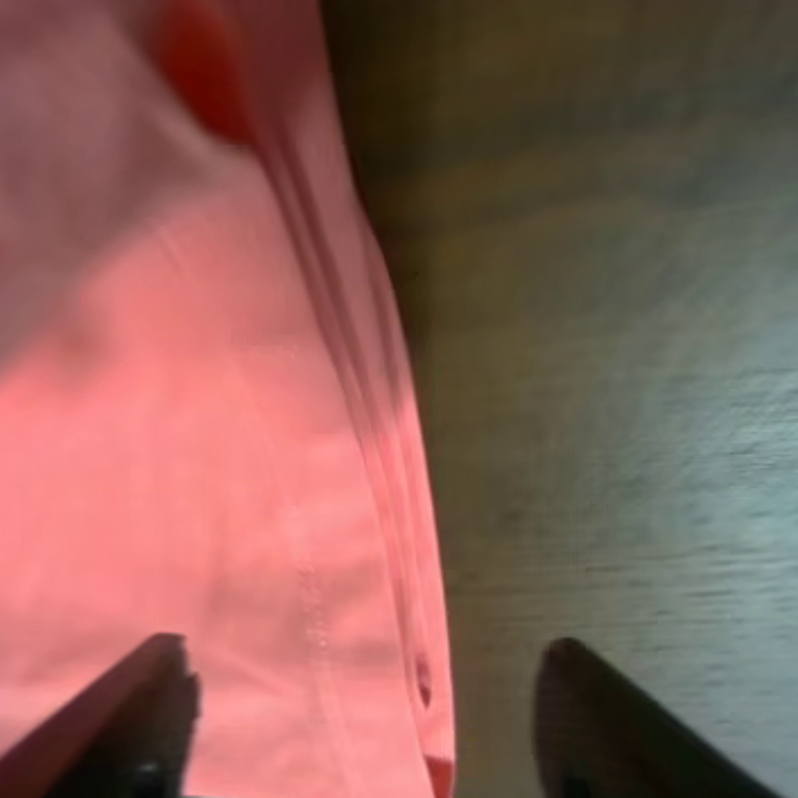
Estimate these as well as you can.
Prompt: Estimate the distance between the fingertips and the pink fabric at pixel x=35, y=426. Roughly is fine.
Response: The pink fabric at pixel x=35, y=426 is located 8 cm from the end effector's fingertips.

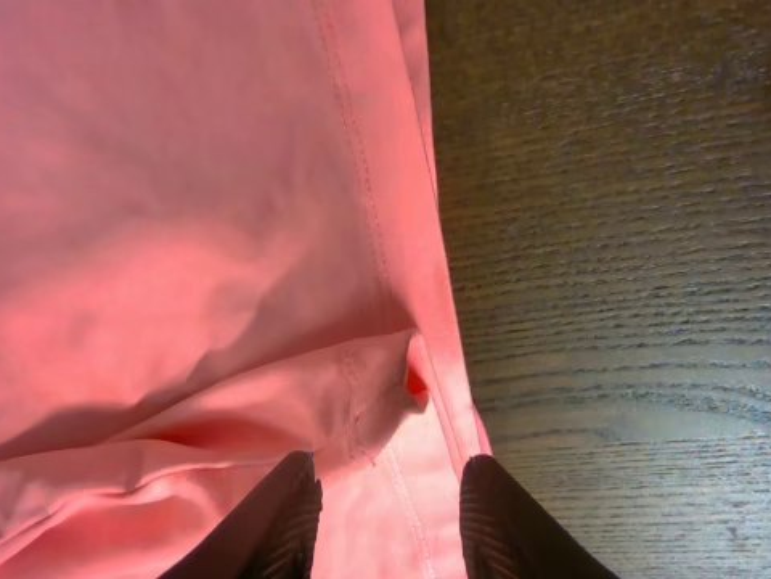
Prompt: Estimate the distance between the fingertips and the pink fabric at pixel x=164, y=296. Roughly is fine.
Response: The pink fabric at pixel x=164, y=296 is located 10 cm from the end effector's fingertips.

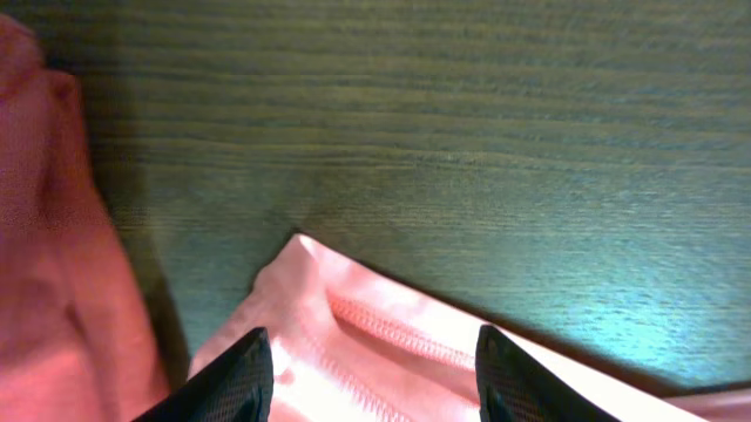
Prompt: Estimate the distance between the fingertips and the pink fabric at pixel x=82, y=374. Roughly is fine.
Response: The pink fabric at pixel x=82, y=374 is located 10 cm from the end effector's fingertips.

